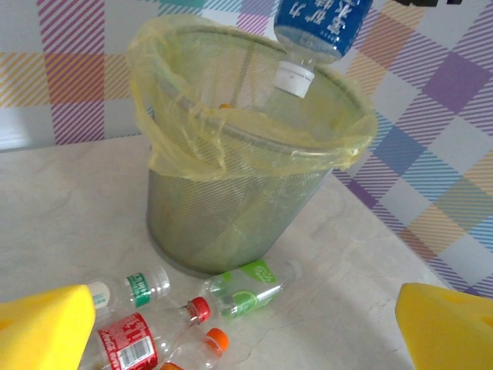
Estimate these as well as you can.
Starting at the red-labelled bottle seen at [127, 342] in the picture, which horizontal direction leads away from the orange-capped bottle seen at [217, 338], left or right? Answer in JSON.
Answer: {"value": "left"}
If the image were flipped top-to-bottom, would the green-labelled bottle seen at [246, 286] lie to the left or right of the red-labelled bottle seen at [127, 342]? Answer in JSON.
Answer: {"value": "right"}
